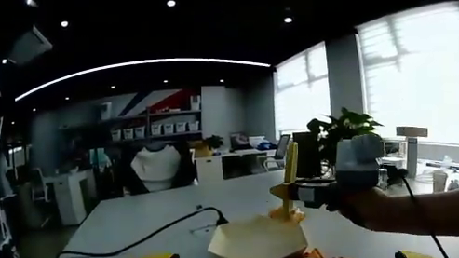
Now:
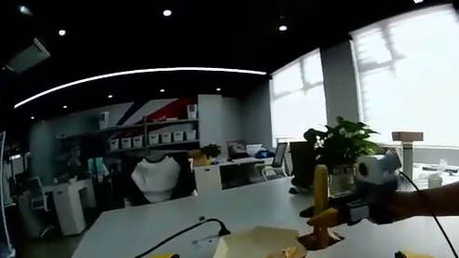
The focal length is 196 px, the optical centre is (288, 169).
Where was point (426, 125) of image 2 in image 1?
[431, 121]
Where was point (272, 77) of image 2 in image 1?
[276, 70]
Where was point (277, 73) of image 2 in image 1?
[282, 65]
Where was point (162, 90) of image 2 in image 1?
[165, 81]
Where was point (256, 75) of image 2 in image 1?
[260, 67]
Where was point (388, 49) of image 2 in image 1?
[394, 44]
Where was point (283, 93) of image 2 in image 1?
[287, 85]
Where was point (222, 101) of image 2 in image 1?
[226, 93]
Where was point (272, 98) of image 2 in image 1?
[276, 90]
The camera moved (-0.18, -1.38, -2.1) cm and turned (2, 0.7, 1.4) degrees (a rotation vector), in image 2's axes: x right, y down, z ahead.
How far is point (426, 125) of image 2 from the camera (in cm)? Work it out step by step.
Same point in image 1: (431, 121)
Lens distortion: too large to triangulate
Estimated depth ≈ 180.2 cm
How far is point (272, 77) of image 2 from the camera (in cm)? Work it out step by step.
Same point in image 1: (276, 70)
Lens distortion: too large to triangulate
Estimated depth ≈ 410.3 cm
